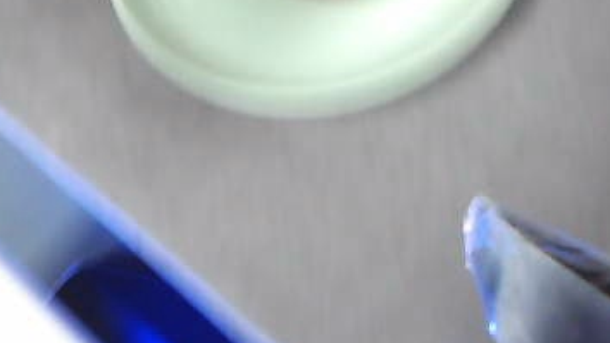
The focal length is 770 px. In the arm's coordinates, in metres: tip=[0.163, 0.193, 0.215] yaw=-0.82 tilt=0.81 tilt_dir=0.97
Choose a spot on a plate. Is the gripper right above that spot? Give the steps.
Plate: at (193, 4)
Where the gripper would land: (314, 334)
Error right in the image ~ -0.052 m
Error up in the image ~ 0.157 m
Image right, in the arm's axes = (cos(yaw), sin(yaw)) = (cos(-0.82), sin(-0.82)) = (0.682, -0.731)
Image up, in the arm's axes = (-sin(yaw), cos(yaw)) = (0.731, 0.682)
Move = error right * image right + error up * image up = -0.052 * (0.682, -0.731) + 0.157 * (0.731, 0.682) = (0.079, 0.145) m
New position = tip + move = (0.163, 0.193) + (0.079, 0.145) = (0.242, 0.338) m
Distance to move = sqrt(0.079**2 + 0.145**2) = 0.165 m
Lined up (within 0.02 m)? 0.165 >= 0.02, so no
